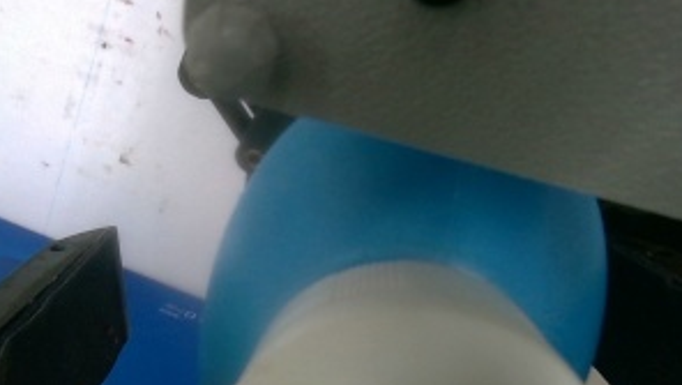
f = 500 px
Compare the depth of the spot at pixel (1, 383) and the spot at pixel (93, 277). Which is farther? the spot at pixel (93, 277)
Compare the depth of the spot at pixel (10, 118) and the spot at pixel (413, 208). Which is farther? the spot at pixel (10, 118)
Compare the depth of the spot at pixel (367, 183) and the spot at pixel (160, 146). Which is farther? the spot at pixel (160, 146)
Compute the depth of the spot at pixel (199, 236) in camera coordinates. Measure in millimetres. roughly 349 millimetres
